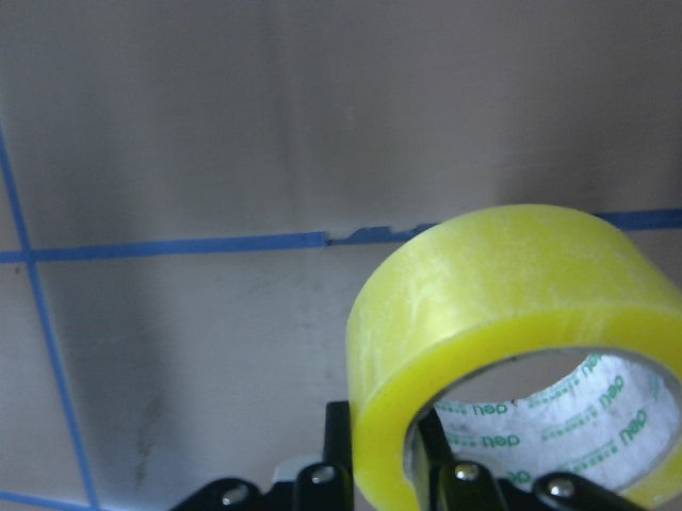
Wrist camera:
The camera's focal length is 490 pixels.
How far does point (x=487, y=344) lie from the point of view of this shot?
12.4 cm
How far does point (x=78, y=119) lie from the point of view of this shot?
33.9 cm
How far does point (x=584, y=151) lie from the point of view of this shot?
24.7 cm
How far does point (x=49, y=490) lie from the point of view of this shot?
44.6 cm
